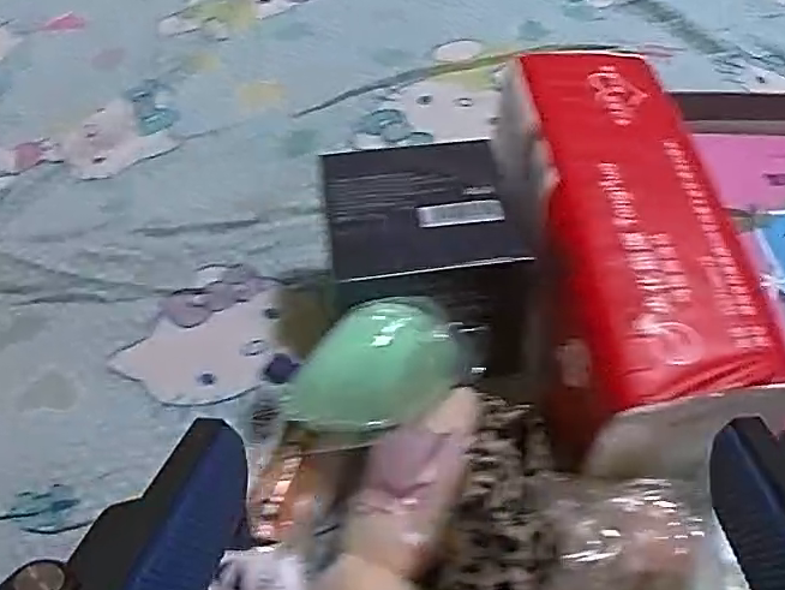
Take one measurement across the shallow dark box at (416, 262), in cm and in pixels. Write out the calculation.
Actual size ≈ 7.2 cm
Edges: (333, 271), (531, 251)
Size in pixels = √((531 − 333)² + (271 − 251)²) = 199 px
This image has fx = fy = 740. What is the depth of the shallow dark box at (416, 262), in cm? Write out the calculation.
Distance = focal length × actual size ÷ size in pixels = 740 × 7.2 ÷ 199 = 26.8 cm
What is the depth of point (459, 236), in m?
0.273
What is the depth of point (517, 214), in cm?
28.2
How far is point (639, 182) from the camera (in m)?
0.272
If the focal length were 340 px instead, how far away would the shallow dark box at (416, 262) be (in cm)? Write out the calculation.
Distance = focal length × actual size ÷ size in pixels = 340 × 7.2 ÷ 199 = 12.3 cm
